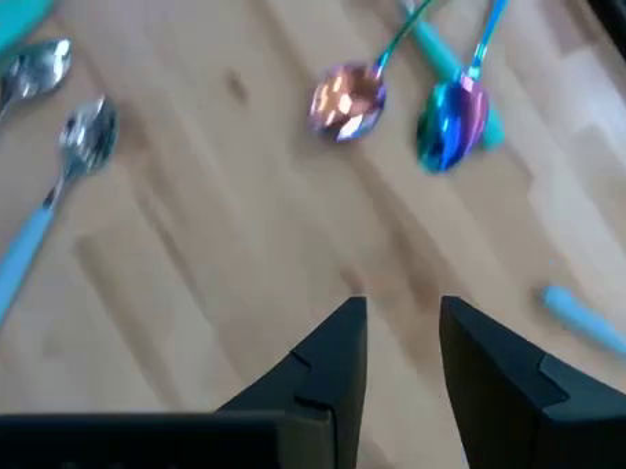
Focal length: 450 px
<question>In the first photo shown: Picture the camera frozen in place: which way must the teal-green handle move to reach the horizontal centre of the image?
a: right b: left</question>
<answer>a</answer>
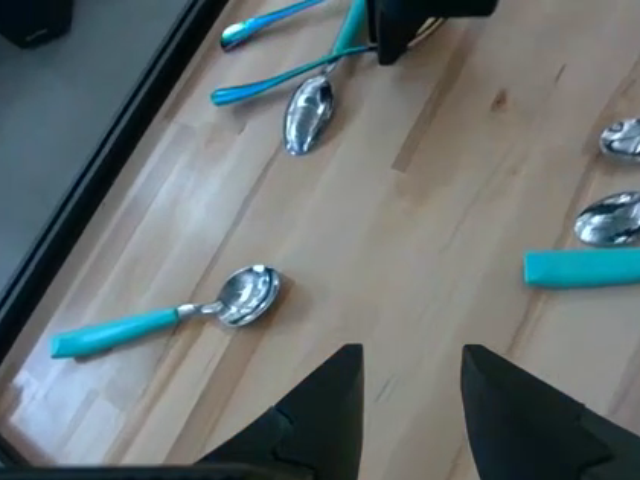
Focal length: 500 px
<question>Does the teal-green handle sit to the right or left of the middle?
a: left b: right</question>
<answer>b</answer>
